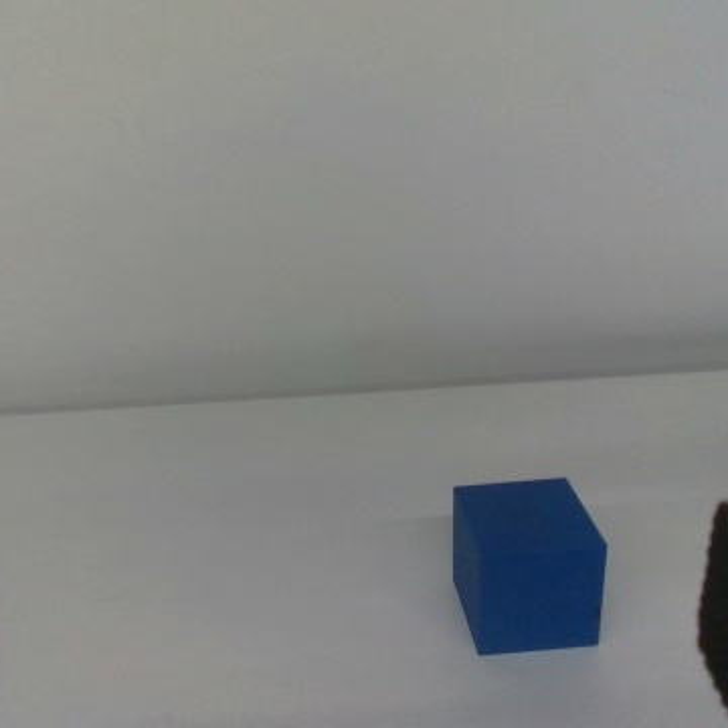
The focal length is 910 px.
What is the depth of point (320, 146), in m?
0.573
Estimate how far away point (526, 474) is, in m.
0.498
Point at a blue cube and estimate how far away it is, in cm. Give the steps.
Pixel: (528, 563)
Opposite edges: (523, 482), (537, 650)
Span in pixels = √((537 - 523)² + (650 - 482)²) = 169 px
True span ≈ 6.8 cm
Distance = focal length · true span / span in pixels = 910 · 6.8 / 169 = 36.6 cm
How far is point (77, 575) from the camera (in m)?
0.438
